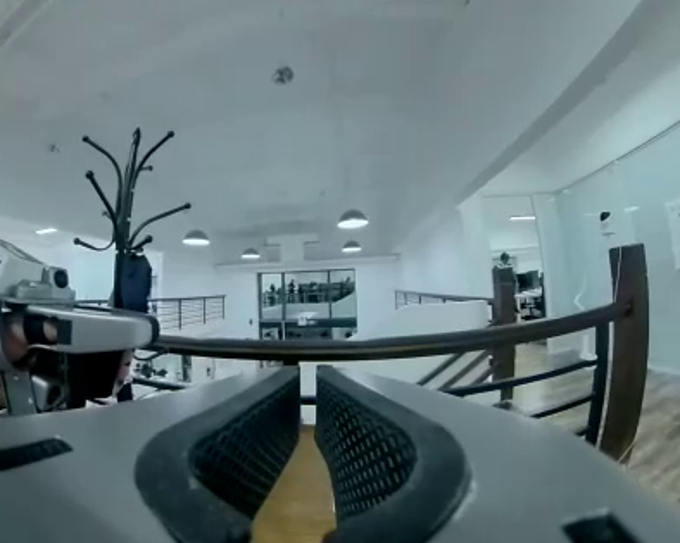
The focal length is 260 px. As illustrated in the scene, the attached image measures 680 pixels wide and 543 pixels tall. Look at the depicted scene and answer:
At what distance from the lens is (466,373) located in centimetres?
237.3

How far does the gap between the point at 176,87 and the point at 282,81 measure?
1.637 m

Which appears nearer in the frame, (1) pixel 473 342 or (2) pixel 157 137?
(1) pixel 473 342

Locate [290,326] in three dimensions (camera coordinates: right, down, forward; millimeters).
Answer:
(-1371, 1586, 7327)

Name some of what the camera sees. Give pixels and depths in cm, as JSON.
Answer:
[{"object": "coat stand", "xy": [128, 214], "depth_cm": 61.0}]

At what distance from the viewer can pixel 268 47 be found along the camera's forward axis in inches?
77.93

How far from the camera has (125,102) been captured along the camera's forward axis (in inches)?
86.93

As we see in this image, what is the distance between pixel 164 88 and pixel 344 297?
6.253m

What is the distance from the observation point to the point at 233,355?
1000 millimetres

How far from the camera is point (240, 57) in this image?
6.731 ft

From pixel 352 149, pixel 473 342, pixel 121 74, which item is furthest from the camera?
pixel 352 149

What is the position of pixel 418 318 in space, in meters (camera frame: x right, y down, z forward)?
(0.744, 0.446, 2.471)

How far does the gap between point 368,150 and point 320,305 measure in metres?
4.470

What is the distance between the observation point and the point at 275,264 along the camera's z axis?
7.038 m

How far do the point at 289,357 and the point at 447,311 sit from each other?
6.315 feet

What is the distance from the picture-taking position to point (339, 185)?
5.418 meters

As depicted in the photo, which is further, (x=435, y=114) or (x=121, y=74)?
(x=435, y=114)

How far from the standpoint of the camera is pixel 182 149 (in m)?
3.494
